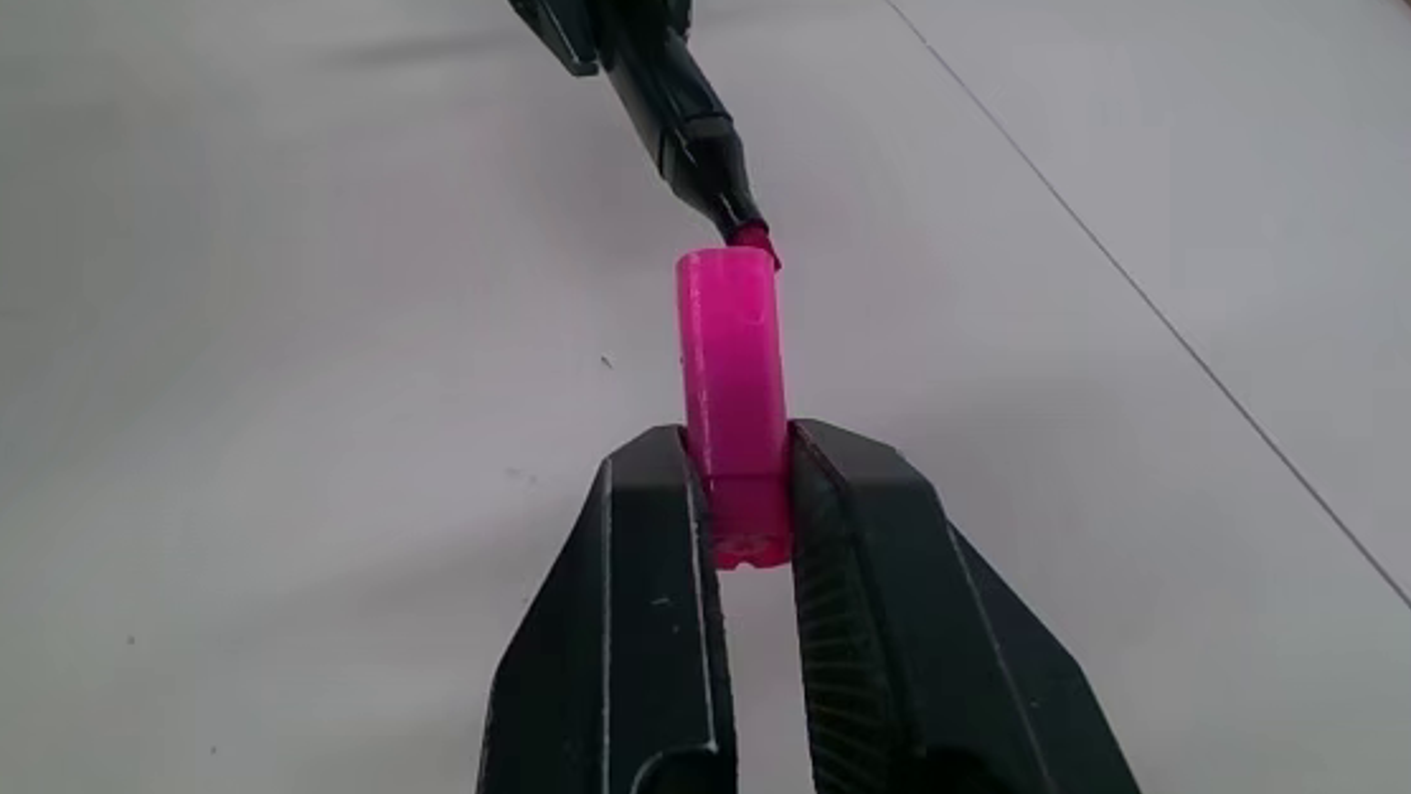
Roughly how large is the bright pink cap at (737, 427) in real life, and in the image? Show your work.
Actual span ≈ 3.2 cm
Opposite edges: (723, 250), (749, 563)
Apparent span = sqrt((749 - 723)^2 + (563 - 250)^2) = 314 px
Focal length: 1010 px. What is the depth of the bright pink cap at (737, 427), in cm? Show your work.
Depth = focal length * actual span / apparent span = 1010 * 3.2 / 314 = 10.3 cm
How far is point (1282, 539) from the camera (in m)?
0.222
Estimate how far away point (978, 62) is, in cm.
30.5
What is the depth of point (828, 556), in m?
0.077
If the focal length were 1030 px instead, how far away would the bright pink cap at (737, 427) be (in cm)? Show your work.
Depth = focal length * actual span / apparent span = 1030 * 3.2 / 314 = 10.5 cm
